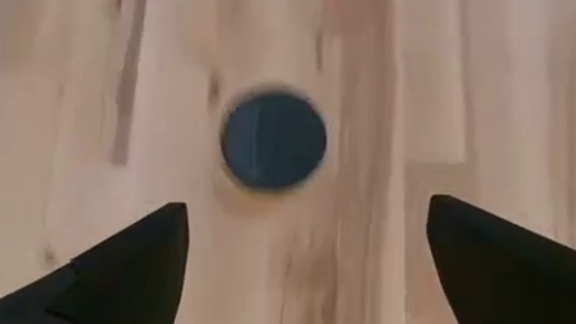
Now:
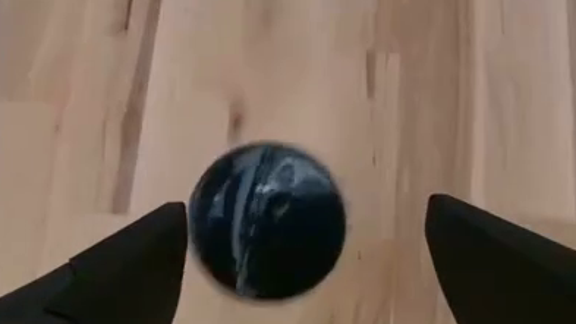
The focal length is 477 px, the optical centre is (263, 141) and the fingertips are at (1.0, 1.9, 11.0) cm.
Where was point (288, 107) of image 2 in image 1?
[256, 76]
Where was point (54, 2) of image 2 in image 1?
out of view
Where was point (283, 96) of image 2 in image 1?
[252, 68]
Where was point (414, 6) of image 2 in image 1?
[350, 0]
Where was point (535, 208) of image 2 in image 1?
[437, 154]
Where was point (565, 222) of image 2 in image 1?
[457, 164]
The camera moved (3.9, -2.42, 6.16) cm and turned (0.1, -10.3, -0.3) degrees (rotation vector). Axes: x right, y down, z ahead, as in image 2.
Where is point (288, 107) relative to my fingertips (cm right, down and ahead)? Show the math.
Match in image 1: (256, 76)
Lens distortion: small
With the camera's turn undone = (256, 76) rotated by (-0.1, 10.3, 0.3) degrees = (343, 76)
Disparity in x = 343 - 288 = 55 px
Pixels from centre = 343 - 263 = 80 px
Depth = (focal length * move right - pixels from centre * move ahead) / disparity = (477 * 3.9 - 80 * 6.16) / 55 = (1860.3 - 492.8) / 55 = 1367.5 / 55 = 24.9 cm
Right of the camera = (x - centre x) * depth / focal length = (288 - 263) * 24.9 / 477 = 1.3 cm
Down from the camera = (y - centre y) * depth / focal length = (107 - 141) * 24.9 / 477 = -1.8 cm
From the fingertips = (right, down, depth) - fingertips = (1.3, -1.8, 24.9) - (1.0, 1.9, 11.0) = (0.3, -3.7, 13.9) cm
Is that point where the fingertips would close? no
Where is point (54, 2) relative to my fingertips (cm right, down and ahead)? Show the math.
Match in image 1: out of view, so can't triangulate
Estimated depth ~ 27.6 cm
Right of the camera = (x - centre x) * depth / focal length = (54 - 263) * 27.6 / 477 = -12.1 cm
Down from the camera = (y - centre y) * depth / focal length = (2 - 141) * 27.6 / 477 = -8.0 cm
From the fingertips = (right, down, depth) - fingertips = (-12.1, -8.0, 27.6) - (1.0, 1.9, 11.0) = (-13.1, -9.9, 16.6) cm
Is that point where the fingertips would close? no
